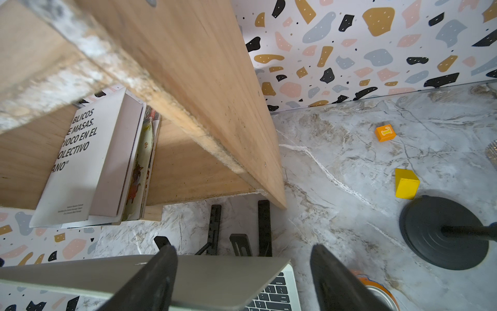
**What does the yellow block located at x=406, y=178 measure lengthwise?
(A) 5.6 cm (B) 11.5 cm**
A

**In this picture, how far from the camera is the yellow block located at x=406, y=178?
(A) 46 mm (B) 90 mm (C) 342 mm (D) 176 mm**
C

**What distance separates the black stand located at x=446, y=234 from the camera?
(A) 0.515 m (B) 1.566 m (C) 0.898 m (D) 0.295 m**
D

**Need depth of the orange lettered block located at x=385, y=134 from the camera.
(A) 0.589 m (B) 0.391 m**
B

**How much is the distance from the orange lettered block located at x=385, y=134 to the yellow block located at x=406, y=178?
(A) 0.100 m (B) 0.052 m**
A

